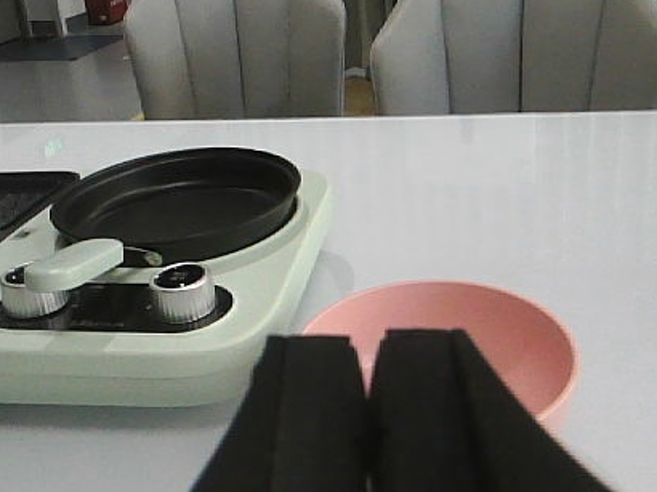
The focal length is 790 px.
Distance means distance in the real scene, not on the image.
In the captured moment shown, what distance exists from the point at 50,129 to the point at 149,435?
65.3 centimetres

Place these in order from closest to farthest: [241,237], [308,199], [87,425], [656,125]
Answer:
1. [87,425]
2. [241,237]
3. [308,199]
4. [656,125]

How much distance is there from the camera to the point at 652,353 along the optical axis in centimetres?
45.3

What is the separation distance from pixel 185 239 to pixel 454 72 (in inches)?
37.32

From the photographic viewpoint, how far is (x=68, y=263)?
1.308 ft

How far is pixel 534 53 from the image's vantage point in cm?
129.5

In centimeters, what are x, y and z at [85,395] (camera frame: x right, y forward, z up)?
(-12.3, 41.4, -7.5)

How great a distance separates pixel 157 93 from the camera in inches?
68.76

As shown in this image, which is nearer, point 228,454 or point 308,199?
point 228,454

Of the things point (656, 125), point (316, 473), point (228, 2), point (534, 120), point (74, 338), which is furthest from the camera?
point (228, 2)

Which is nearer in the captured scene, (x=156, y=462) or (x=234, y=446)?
(x=234, y=446)

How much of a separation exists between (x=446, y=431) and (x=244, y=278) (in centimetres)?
36.3

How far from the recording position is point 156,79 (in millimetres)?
1737

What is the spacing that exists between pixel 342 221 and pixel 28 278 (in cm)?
30.8

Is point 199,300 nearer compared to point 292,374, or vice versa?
point 292,374

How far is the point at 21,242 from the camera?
523 mm

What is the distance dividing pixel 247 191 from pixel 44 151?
415 millimetres

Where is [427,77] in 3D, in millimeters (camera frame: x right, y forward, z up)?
(165, 1296, 281)

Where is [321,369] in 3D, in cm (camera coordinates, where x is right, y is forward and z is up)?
(-0.1, 10.6, -1.6)

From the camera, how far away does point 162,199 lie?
1.899ft

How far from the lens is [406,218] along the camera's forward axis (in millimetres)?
650

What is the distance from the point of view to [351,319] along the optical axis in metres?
0.42
